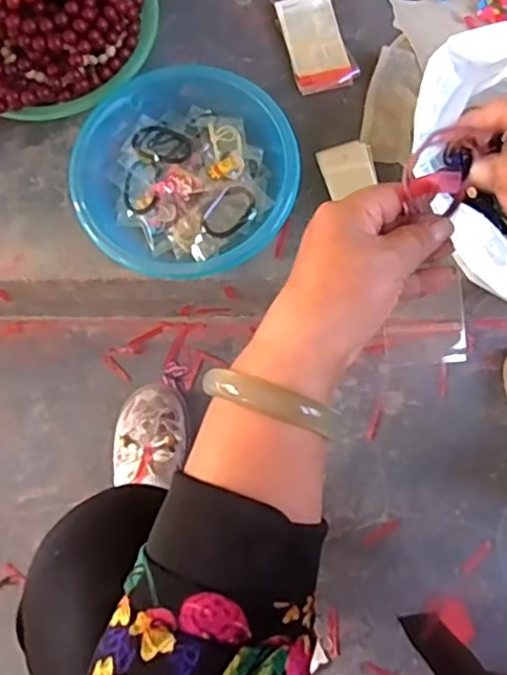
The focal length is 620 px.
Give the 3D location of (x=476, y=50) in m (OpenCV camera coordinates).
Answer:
(0.217, -0.280, 0.565)

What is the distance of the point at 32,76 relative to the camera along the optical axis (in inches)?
24.96

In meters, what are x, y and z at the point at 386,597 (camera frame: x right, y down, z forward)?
(0.161, 0.308, 0.778)

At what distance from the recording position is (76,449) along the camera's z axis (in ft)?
2.777

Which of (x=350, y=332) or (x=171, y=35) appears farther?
(x=171, y=35)

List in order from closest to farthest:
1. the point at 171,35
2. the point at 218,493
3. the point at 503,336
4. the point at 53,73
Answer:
the point at 218,493
the point at 53,73
the point at 171,35
the point at 503,336

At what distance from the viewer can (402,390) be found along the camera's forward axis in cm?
82.2

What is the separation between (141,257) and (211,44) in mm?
294

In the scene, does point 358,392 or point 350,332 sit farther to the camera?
point 358,392

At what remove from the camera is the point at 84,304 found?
774 mm

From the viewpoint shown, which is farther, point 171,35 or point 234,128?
point 171,35

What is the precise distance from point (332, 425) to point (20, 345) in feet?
2.173

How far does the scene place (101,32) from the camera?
614 millimetres

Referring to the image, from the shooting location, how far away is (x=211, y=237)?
661mm

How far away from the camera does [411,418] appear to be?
816 millimetres

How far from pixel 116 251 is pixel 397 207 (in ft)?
1.178

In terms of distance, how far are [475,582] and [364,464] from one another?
0.610 ft

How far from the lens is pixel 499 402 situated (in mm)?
808

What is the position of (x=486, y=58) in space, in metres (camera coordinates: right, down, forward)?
(0.228, -0.273, 0.567)

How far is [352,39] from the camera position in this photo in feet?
2.314

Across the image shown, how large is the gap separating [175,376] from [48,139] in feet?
1.097

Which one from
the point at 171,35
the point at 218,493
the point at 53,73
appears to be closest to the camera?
the point at 218,493

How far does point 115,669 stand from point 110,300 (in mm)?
526
